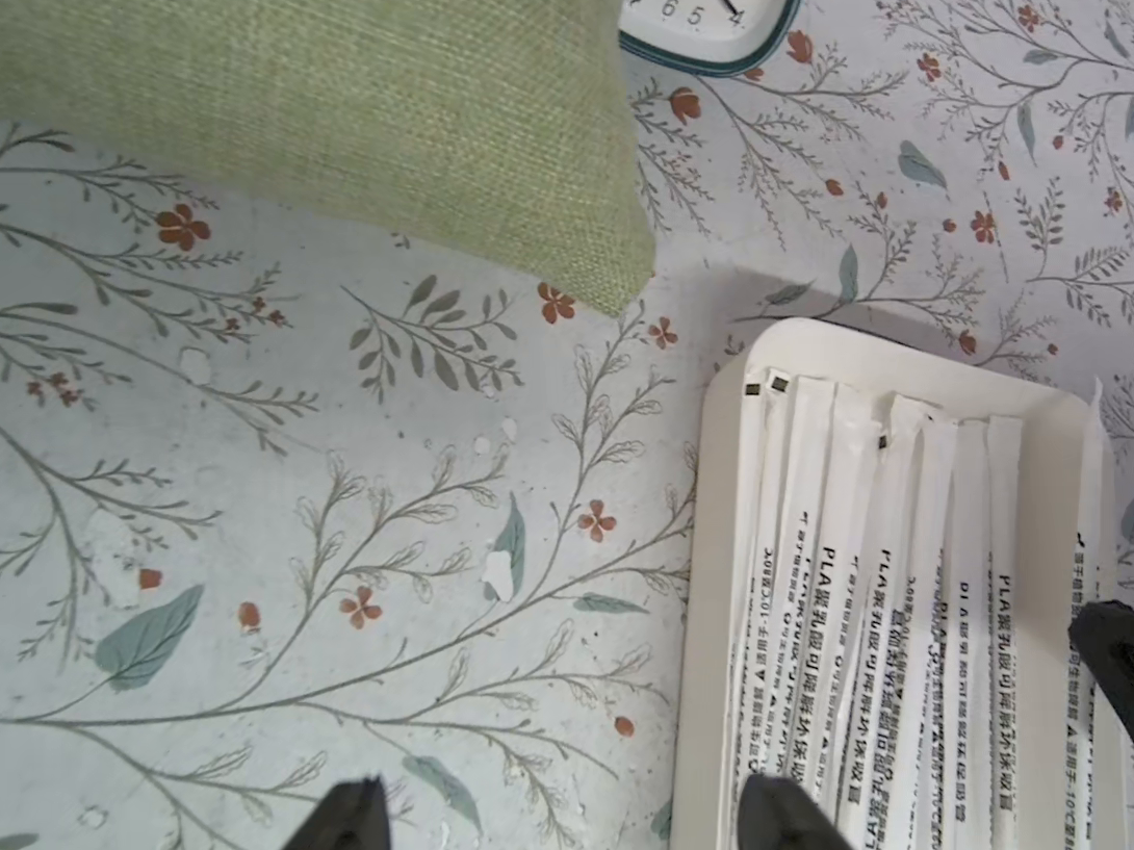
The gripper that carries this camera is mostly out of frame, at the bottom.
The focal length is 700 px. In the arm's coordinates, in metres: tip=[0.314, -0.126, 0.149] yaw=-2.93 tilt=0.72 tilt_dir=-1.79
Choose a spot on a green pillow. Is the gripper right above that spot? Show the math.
Green pillow: pixel (301, 0)
Where the gripper would land: (433, 666)
Error right in the image ≈ -0.045 m
Error up in the image ≈ 0.139 m
Image right, in the arm's axes = (cos(yaw), sin(yaw)) = (cos(-2.93), sin(-2.93)) = (-0.978, -0.210)
Image up, in the arm's axes = (-sin(yaw), cos(yaw)) = (0.210, -0.978)
Move = error right × image right + error up × image up = -0.045 × (-0.978, -0.210) + 0.139 × (0.210, -0.978) = (0.073, -0.126) m
New position = tip + move = (0.314, -0.126) + (0.073, -0.126) = (0.387, -0.252) m
Distance to move = √(0.073² + (-0.126)²) = 0.146 m
Lined up (within 0.02 m)? 0.146 ≥ 0.02, so no
